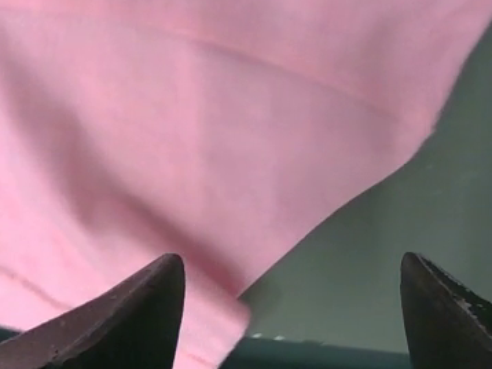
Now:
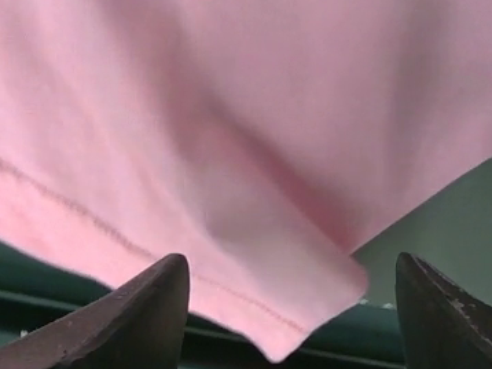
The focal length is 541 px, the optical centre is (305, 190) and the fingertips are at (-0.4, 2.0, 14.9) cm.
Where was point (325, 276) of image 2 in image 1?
[216, 316]
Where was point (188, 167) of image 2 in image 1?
[90, 232]
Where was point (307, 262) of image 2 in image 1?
[201, 305]
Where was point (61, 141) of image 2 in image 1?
out of view
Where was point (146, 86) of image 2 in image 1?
[51, 170]
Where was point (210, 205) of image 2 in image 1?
[113, 262]
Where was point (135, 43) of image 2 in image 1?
[41, 137]
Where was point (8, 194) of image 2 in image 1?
out of view
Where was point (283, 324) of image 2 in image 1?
[193, 360]
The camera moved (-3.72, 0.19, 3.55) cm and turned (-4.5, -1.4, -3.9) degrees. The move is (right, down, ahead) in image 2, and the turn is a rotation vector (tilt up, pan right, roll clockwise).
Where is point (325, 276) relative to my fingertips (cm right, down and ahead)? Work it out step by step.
Match in image 1: (216, 316)
Lens distortion: small
Corrected for the turn = (216, 316) rotated by (4.5, 1.4, 3.9) degrees = (224, 266)
Parallax in x = 224 - 325 = -101 px
Pixels from centre = 224 - 305 = -81 px
Depth = (focal length * move right - pixels from centre * move ahead) / parallax = (541 * (-3.72) - (-81) * 3.55) / (-101) = (-2012.52 - (-287.55)) / (-101) = -1724.97 / (-101) = 17.1 cm
Right of the camera = (x - centre x) * depth / focal length = (325 - 305) * 17.1 / 541 = 0.6 cm
Down from the camera = (y - centre y) * depth / focal length = (276 - 190) * 17.1 / 541 = 2.7 cm
From the fingertips = (right, down, depth) - fingertips = (0.6, 2.7, 17.1) - (-0.4, 2.0, 14.9) = (1.0, 0.7, 2.2) cm
Between the fingers? no
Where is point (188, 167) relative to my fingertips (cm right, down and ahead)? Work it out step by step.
Match in image 1: (90, 232)
Lens distortion: small
Corrected for the turn = (90, 232) rotated by (4.5, 1.4, 3.9) degrees = (105, 175)
Parallax in x = 105 - 188 = -83 px
Pixels from centre = 105 - 305 = -200 px
Depth = (focal length * move right - pixels from centre * move ahead) / parallax = (541 * (-3.72) - (-200) * 3.55) / (-83) = (-2012.52 - (-710)) / (-83) = -1302.52 / (-83) = 15.7 cm
Right of the camera = (x - centre x) * depth / focal length = (188 - 305) * 15.7 / 541 = -3.4 cm
Down from the camera = (y - centre y) * depth / focal length = (167 - 190) * 15.7 / 541 = -0.7 cm
From the fingertips = (right, down, depth) - fingertips = (-3.4, -0.7, 15.7) - (-0.4, 2.0, 14.9) = (-3.0, -2.7, 0.8) cm
Between the fingers? no
